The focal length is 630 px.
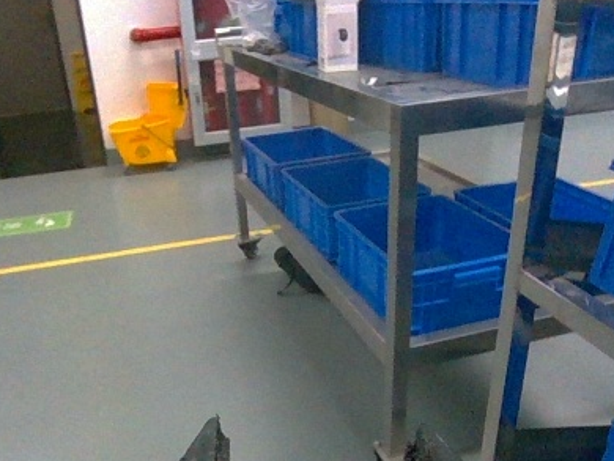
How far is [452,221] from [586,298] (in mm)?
828

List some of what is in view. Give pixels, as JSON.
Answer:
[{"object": "shelf", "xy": [399, 96]}]

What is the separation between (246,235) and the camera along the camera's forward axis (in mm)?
2747

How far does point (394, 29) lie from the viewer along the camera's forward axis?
1669 mm

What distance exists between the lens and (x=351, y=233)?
5.188 feet

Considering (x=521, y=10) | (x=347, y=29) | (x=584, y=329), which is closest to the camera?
(x=584, y=329)

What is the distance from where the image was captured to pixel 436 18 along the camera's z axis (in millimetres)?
1549

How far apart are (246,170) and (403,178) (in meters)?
1.489

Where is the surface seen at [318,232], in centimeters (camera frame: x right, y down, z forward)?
(3.0, 0.8, 183.7)

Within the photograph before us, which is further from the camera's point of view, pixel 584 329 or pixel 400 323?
pixel 400 323

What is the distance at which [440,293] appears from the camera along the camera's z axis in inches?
53.20

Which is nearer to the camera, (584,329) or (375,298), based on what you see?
(584,329)

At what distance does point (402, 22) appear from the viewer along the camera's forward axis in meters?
1.635

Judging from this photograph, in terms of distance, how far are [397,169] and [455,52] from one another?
1.486 ft

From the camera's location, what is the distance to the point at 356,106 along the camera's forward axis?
1.342 m

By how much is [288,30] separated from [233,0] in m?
0.208

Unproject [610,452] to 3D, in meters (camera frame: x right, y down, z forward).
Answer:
(0.486, 0.358, 1.019)

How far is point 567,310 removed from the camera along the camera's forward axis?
901 millimetres
